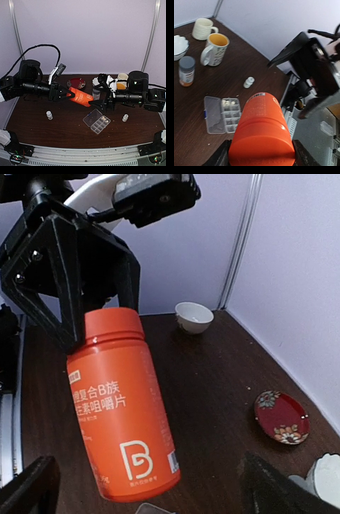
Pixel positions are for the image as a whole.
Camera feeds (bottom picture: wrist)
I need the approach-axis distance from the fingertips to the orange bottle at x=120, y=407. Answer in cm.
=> 3.0 centimetres
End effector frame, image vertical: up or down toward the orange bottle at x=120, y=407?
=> up
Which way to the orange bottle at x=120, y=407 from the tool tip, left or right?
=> left
